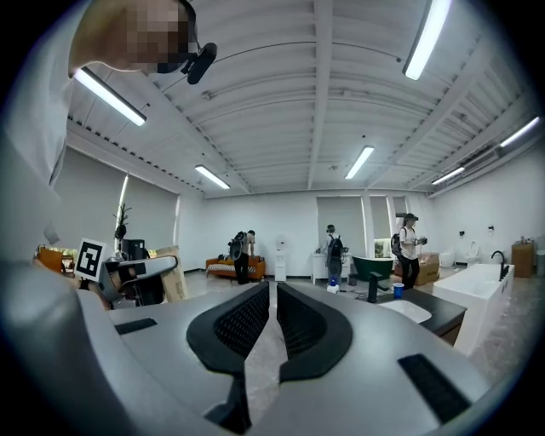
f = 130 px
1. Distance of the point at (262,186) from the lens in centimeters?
402 cm
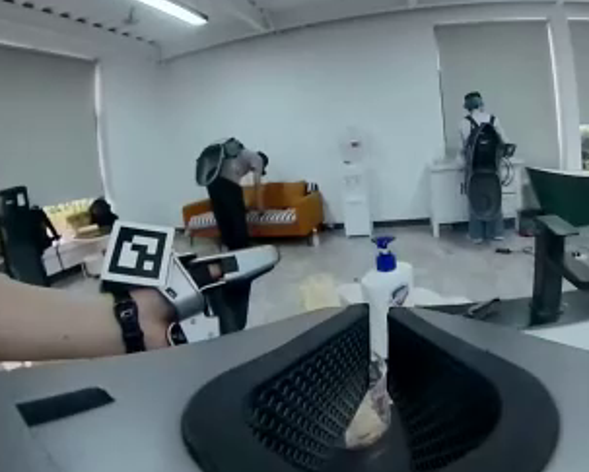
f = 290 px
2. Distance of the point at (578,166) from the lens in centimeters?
239 cm
